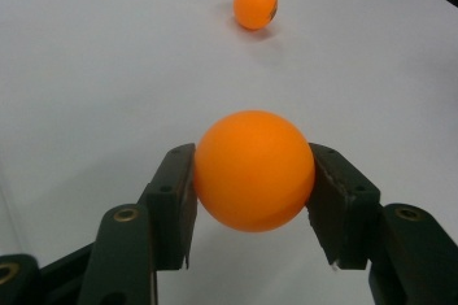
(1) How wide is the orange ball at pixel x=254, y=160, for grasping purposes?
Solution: About 0.035 m
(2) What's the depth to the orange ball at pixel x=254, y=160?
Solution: About 0.070 m
